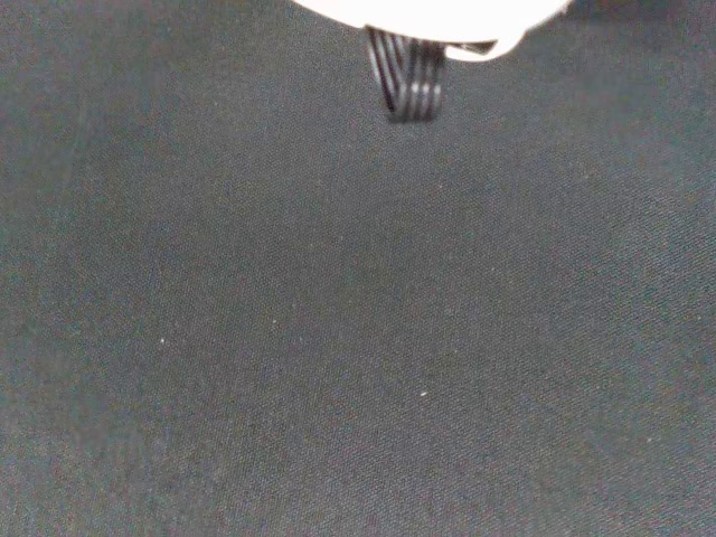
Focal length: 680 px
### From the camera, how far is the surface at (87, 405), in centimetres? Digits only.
17.6

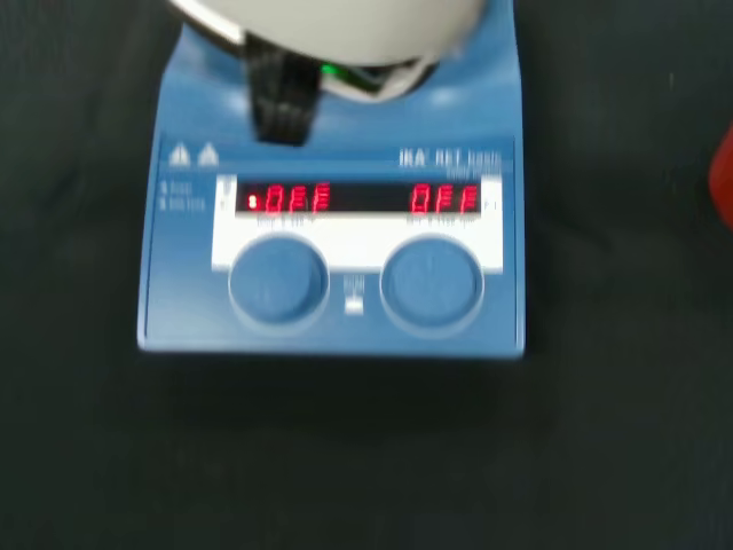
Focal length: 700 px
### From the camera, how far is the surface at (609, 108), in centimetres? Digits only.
35.4

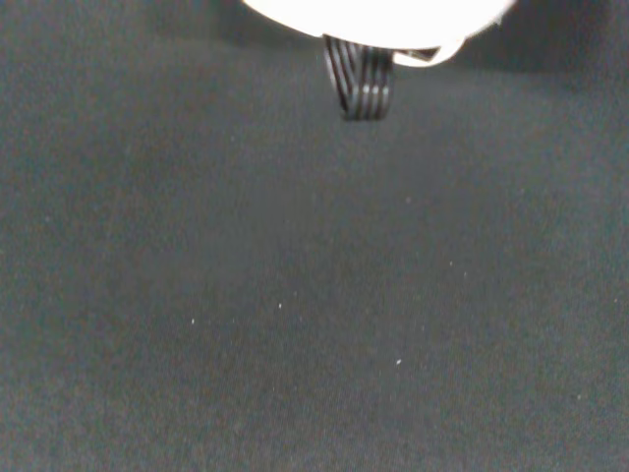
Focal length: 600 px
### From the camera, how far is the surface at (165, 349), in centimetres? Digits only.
19.8

